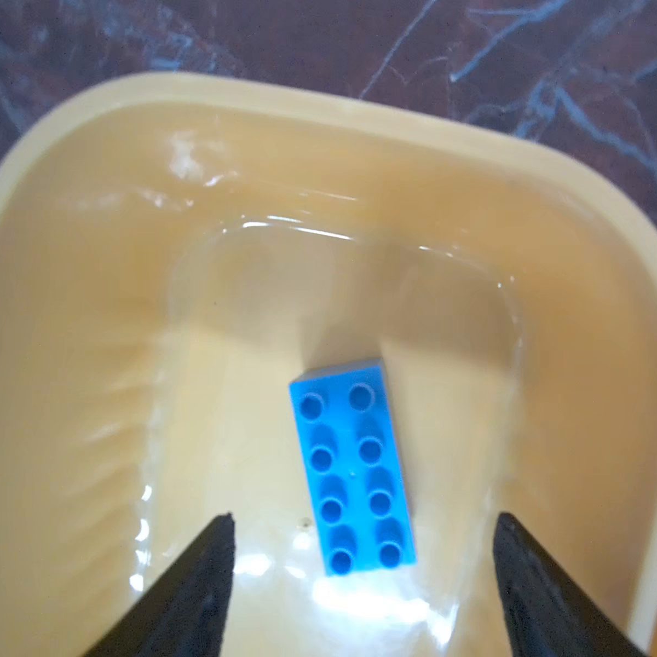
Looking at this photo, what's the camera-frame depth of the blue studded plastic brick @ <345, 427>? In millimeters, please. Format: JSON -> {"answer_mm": 121}
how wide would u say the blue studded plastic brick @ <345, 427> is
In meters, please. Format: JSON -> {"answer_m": 0.031}
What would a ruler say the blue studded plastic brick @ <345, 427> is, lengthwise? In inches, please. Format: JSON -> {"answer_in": 2.6}
